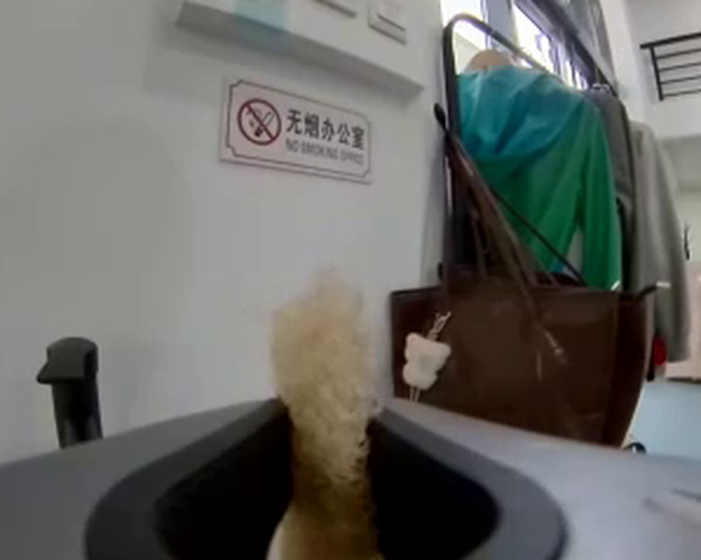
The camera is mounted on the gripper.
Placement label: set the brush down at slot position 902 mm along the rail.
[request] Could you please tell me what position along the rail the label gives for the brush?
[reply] The label gives a position of 902 mm along the rail.
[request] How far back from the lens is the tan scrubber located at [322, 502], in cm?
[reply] 9.3
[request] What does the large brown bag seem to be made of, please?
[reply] Leather or imitation leather
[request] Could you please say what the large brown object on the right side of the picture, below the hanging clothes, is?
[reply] It is a large brown handbag with long straps.
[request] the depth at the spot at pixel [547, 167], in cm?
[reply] 63.8
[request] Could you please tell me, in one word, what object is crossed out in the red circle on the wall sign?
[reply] Cigarette
